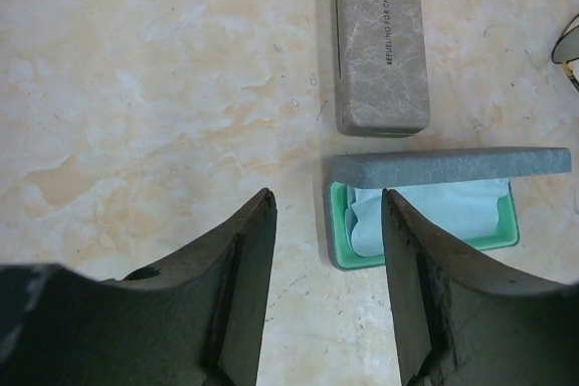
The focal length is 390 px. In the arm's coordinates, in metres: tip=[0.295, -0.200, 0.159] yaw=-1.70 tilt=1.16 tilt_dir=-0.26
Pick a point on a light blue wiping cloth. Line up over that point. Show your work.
Light blue wiping cloth: pixel (463, 208)
Going straight down, the gripper lands at: (275, 226)
Error right in the image ≈ 0.155 m
Error up in the image ≈ 0.017 m
Image right, in the arm's axes = (cos(yaw), sin(yaw)) = (cos(-1.70), sin(-1.70)) = (-0.129, -0.992)
Image up, in the arm's axes = (-sin(yaw), cos(yaw)) = (0.992, -0.129)
Move = error right × image right + error up × image up = 0.155 × (-0.129, -0.992) + 0.017 × (0.992, -0.129) = (-0.003, -0.156) m
Goal = tip + move = (0.295, -0.200) + (-0.003, -0.156) = (0.292, -0.356) m
Distance to move = √((-0.003)² + (-0.156)²) = 0.156 m
Lined up before the move (within 0.02 m)? 0.156 ≥ 0.02, so no
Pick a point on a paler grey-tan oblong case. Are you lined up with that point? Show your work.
Paler grey-tan oblong case: pixel (380, 60)
Going straight down, the gripper lands at: (275, 226)
Error right in the image ≈ 0.069 m
Error up in the image ≈ 0.121 m
Image right, in the arm's axes = (cos(yaw), sin(yaw)) = (cos(-1.70), sin(-1.70)) = (-0.129, -0.992)
Image up, in the arm's axes = (-sin(yaw), cos(yaw)) = (0.992, -0.129)
Move = error right × image right + error up × image up = 0.069 × (-0.129, -0.992) + 0.121 × (0.992, -0.129) = (0.111, -0.084) m
Goal = tip + move = (0.295, -0.200) + (0.111, -0.084) = (0.406, -0.284) m
Distance to move = √(0.111² + (-0.084)²) = 0.139 m
Lined up (within 0.02 m)? 0.139 ≥ 0.02, so no
